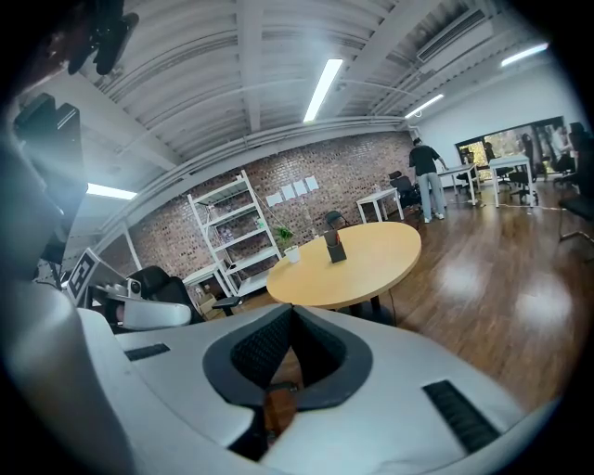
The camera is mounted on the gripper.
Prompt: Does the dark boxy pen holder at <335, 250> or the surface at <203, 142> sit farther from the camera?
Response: The surface at <203, 142> sits farther back.

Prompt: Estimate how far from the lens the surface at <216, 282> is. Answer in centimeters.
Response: It's 246.2 cm away.

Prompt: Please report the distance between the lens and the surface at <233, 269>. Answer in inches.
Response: 78.4 in or so.

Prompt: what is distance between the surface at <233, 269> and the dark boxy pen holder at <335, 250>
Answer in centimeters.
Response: My estimate is 178.8 cm.

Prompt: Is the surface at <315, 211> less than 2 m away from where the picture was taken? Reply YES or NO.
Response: NO

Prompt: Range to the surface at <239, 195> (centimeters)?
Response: Around 238.1 cm.

